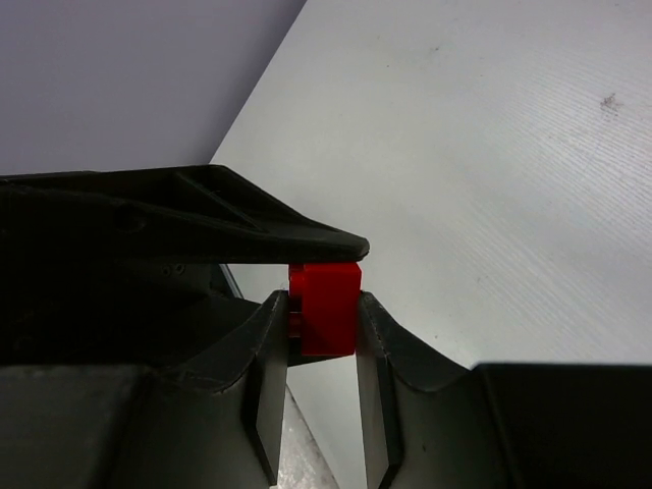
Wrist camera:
Operator: Say the depth of the spot at pixel <227, 154>. I need it in mm. Return JSON.
Robot: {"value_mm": 695}
Operator: Say the depth of the spot at pixel <73, 156>. I need it in mm. Return JSON.
Robot: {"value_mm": 661}
Operator: Say the depth of the spot at pixel <71, 38>. I need it in mm. Return JSON.
Robot: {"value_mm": 556}
Operator: Say the depth of the spot at pixel <552, 41>. I need it in mm. Return JSON.
Robot: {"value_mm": 362}
